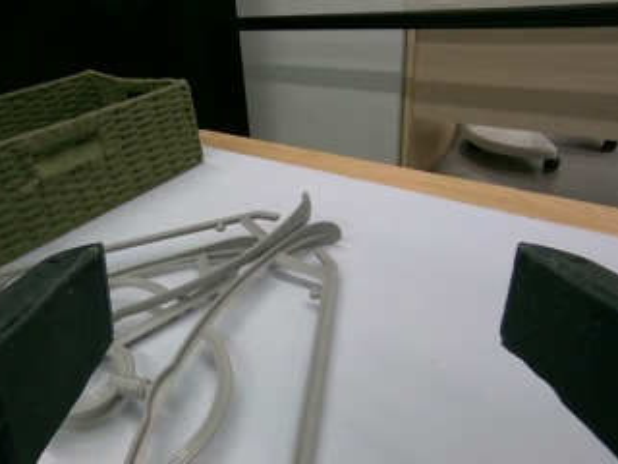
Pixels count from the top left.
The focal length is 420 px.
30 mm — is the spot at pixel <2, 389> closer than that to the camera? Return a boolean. false
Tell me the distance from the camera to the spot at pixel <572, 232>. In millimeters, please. approximately 412 mm
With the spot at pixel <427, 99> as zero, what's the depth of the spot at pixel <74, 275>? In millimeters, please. approximately -1397 mm
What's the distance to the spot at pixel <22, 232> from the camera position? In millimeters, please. approximately 426 mm
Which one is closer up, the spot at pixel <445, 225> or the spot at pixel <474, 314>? the spot at pixel <474, 314>
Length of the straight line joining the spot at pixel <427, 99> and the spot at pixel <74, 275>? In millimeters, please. approximately 1536 mm
